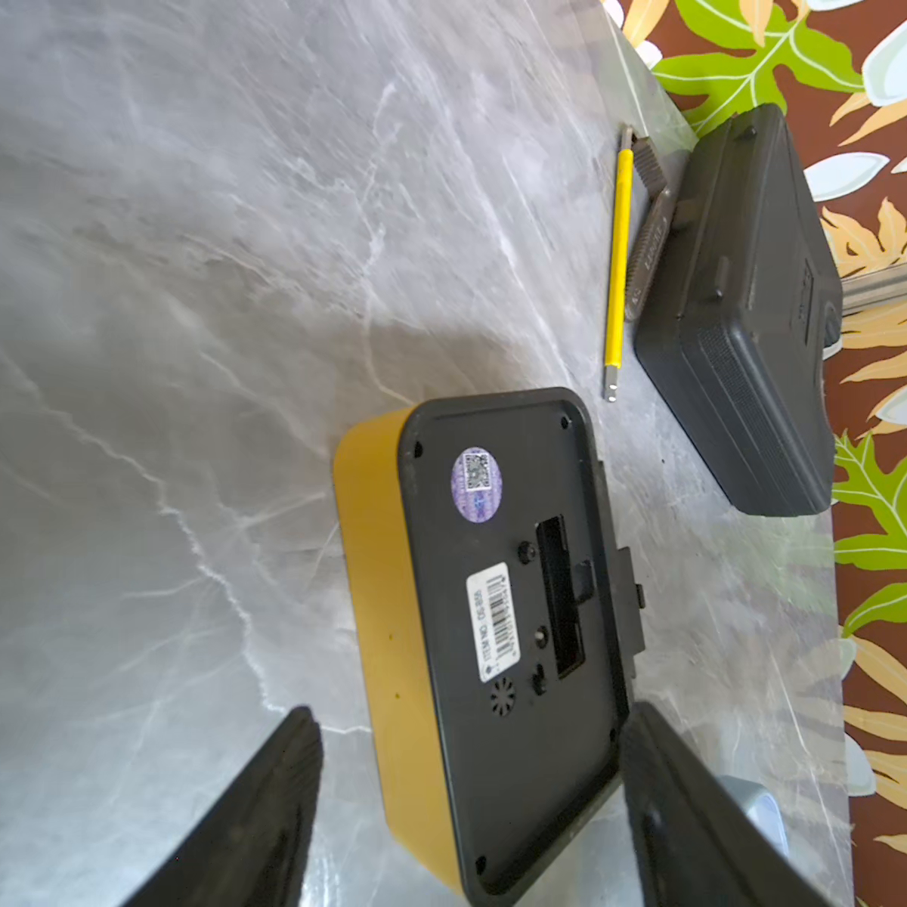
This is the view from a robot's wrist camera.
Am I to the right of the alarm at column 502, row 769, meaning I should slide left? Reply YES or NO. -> NO
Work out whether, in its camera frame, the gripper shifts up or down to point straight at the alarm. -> down
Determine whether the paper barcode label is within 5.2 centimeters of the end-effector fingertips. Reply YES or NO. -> NO
